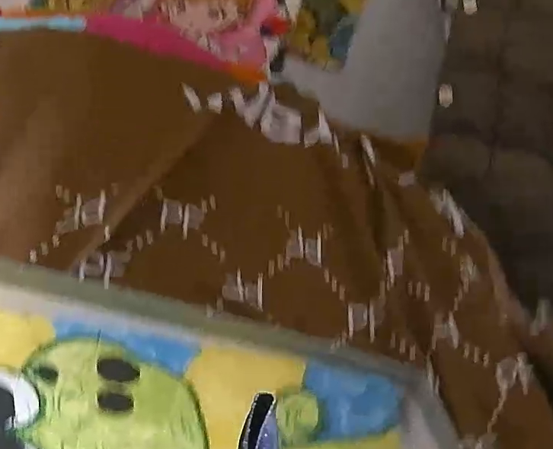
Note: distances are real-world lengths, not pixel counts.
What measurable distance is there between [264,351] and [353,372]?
0.194 feet

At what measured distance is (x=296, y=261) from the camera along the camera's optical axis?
16.52 inches

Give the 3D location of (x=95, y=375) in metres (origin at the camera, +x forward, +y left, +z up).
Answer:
(0.289, 0.098, -0.079)

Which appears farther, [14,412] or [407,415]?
[407,415]

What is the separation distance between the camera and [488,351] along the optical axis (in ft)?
1.312

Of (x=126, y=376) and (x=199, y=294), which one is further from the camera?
(x=199, y=294)

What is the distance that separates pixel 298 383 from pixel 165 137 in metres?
0.218

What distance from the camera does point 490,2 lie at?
683 millimetres

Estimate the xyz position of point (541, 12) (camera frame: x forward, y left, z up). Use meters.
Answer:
(0.636, -0.328, 0.286)

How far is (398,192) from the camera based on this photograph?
1.715 ft

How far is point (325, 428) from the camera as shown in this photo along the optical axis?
318mm

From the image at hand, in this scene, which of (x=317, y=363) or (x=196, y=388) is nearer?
(x=196, y=388)

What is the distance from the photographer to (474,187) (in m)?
0.659

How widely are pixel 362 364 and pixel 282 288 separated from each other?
8.0 centimetres

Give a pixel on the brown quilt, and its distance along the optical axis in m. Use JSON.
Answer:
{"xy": [106, 163], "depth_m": 0.398}

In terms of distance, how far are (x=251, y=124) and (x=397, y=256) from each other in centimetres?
17.2

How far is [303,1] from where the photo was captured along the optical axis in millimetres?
901

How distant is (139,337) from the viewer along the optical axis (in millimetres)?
319

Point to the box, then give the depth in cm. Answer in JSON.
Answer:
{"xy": [133, 300], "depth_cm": 31.7}
